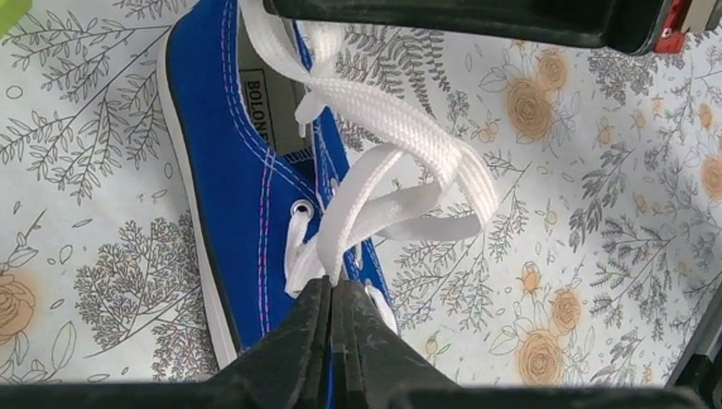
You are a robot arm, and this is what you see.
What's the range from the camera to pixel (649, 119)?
about 17.7 inches
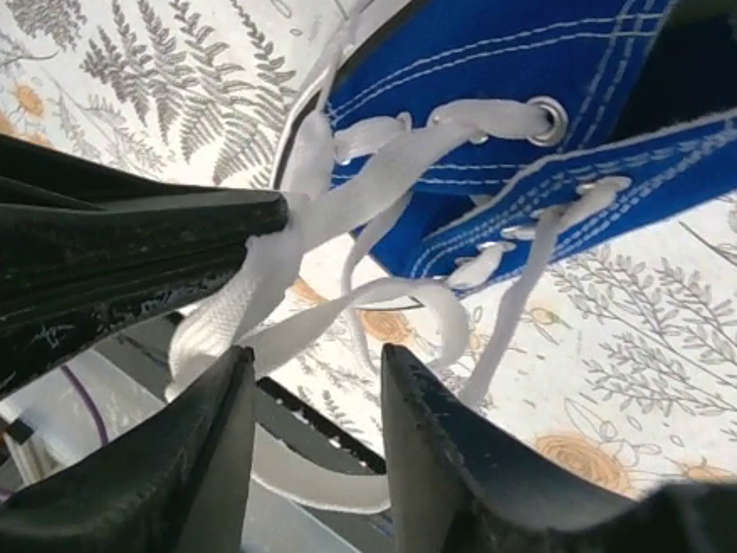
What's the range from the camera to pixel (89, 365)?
about 23.2 inches
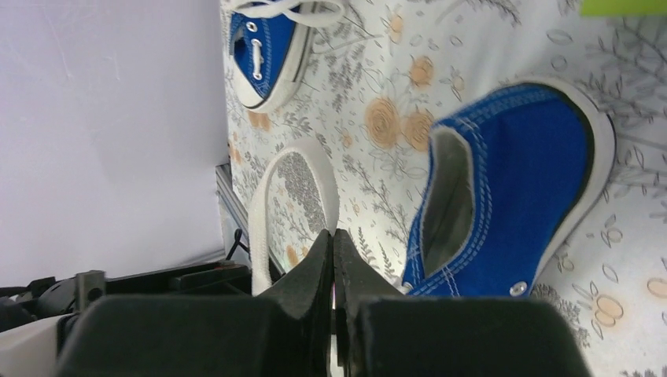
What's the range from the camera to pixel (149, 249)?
about 31.8 inches
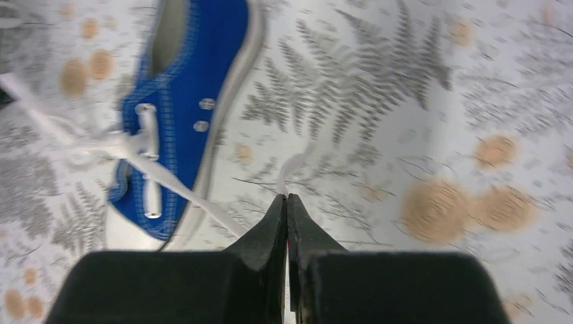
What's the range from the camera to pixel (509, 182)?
about 7.4 inches
